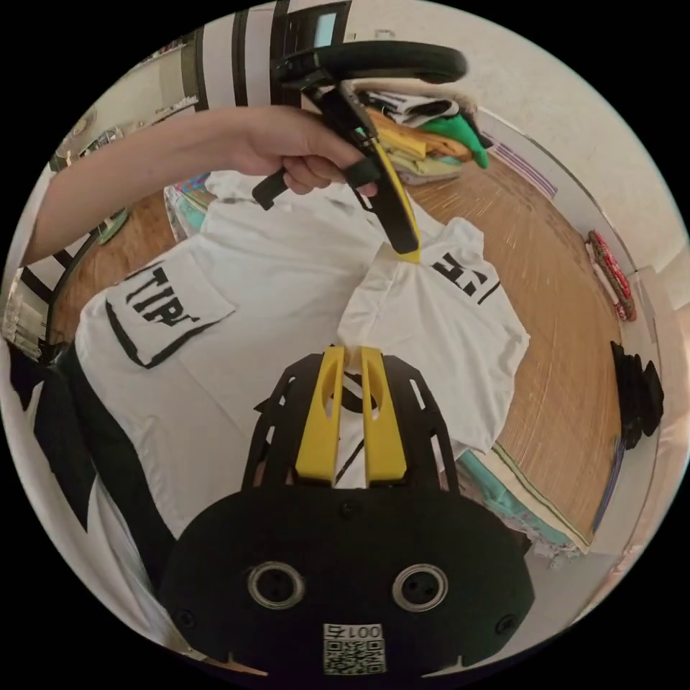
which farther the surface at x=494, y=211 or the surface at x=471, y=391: The surface at x=494, y=211
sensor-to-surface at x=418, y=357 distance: 0.229 metres
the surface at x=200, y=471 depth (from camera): 0.153 metres
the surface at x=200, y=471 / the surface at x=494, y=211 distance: 0.907 metres
